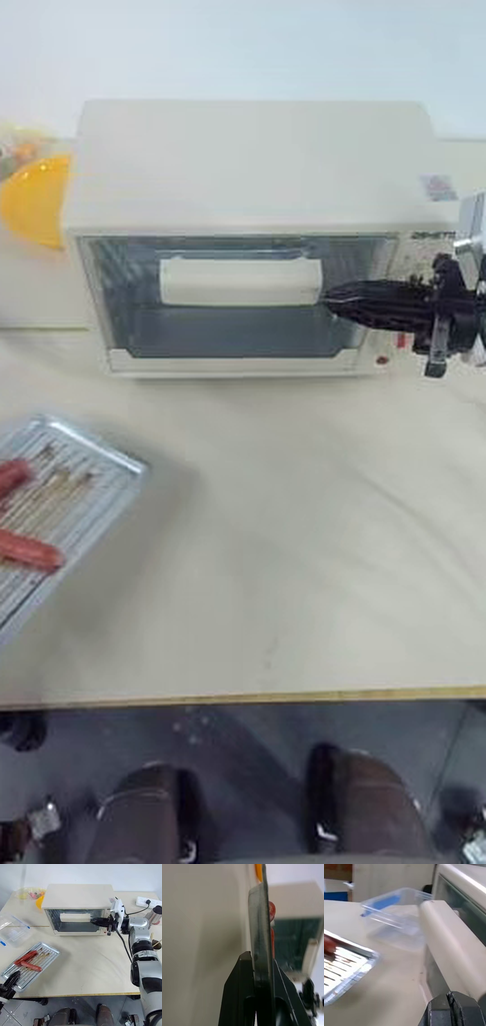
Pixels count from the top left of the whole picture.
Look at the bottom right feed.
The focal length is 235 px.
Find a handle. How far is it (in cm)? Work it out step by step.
Pixel: (463, 953)
Edges: (444, 978), (481, 942)
Size in pixels = √((481 − 444)² + (978 − 942)²) = 52 px
Physical size ≈ 3.3 cm
Depth = focal length × physical size ÷ size in pixels = 235 × 3.3 ÷ 52 = 14.9 cm
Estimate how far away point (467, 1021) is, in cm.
7.0
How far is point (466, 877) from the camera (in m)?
0.210
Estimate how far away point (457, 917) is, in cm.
18.1
